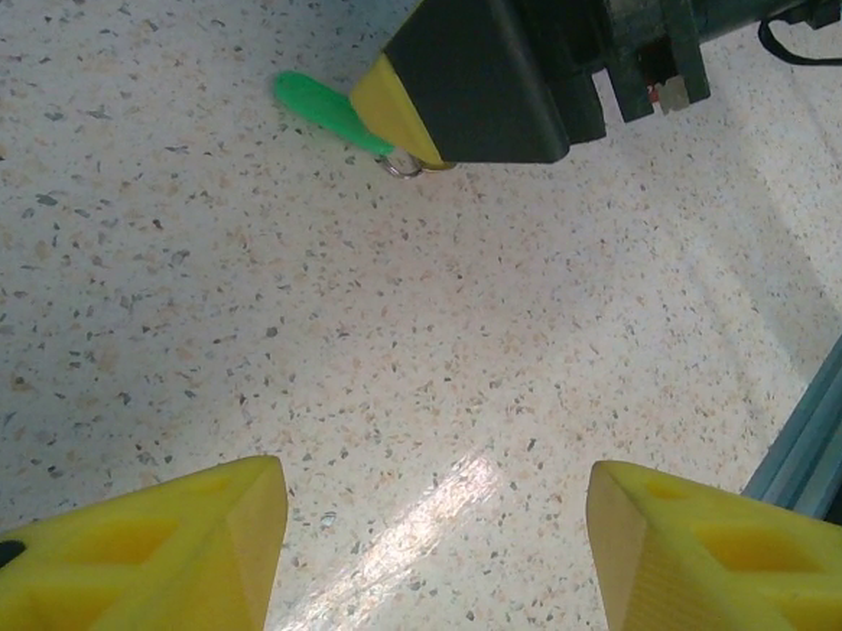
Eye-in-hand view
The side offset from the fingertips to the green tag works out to 4.6 cm left.
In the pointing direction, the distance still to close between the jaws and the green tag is 13.4 cm.
